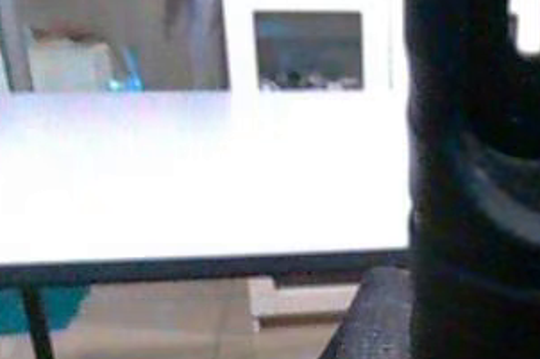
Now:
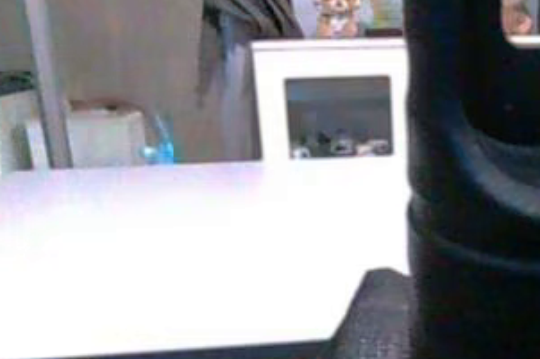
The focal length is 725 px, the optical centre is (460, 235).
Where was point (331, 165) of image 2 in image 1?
[302, 99]
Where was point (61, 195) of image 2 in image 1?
[25, 121]
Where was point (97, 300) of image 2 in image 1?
[58, 219]
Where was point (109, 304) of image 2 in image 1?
[71, 223]
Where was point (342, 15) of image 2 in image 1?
out of view
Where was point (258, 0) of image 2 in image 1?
out of view
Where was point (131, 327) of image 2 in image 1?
[92, 245]
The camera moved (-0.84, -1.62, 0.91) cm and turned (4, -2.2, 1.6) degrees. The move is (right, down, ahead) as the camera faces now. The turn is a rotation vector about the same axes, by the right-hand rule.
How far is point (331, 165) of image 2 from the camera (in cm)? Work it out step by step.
In image 1: (302, 99)
Lens distortion: small
With the camera's turn undone = (302, 99) rotated by (-4, 2.2, -1.6) degrees = (329, 156)
Parallax in y = 156 - 165 = -9 px, too small to triangulate
Estimated depth ≈ 102.4 cm
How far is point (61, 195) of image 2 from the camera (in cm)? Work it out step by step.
In image 1: (25, 121)
Lens distortion: small
With the camera's turn undone = (25, 121) rotated by (-4, 2.2, -1.6) degrees = (63, 186)
Parallax in y = 186 - 195 = -9 px, too small to triangulate
Estimated depth ≈ 90.8 cm
